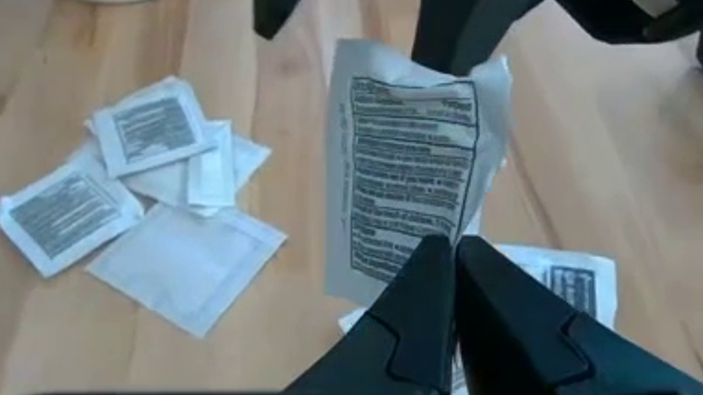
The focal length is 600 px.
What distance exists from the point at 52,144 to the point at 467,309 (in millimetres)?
293

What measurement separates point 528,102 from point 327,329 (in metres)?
0.185

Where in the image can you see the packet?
(421, 229)

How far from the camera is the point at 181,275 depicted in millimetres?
272

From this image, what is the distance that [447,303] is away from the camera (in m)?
0.078

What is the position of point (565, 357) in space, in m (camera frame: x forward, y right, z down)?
(0.063, 0.023, 0.017)

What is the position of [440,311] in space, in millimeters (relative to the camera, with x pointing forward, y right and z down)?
(76, 11, 14)

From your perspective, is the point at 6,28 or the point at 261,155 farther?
the point at 6,28

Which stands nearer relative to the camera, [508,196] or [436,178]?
[436,178]

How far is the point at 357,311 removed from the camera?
258 millimetres

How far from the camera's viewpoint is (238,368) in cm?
24.4

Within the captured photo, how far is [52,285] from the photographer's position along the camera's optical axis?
10.60 inches

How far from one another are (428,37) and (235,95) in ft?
0.788

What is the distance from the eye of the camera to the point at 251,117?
33.9 centimetres

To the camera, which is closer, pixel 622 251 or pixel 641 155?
pixel 622 251

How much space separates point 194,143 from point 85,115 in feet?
0.223

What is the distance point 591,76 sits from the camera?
1.196ft

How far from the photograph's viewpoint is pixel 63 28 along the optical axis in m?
0.392
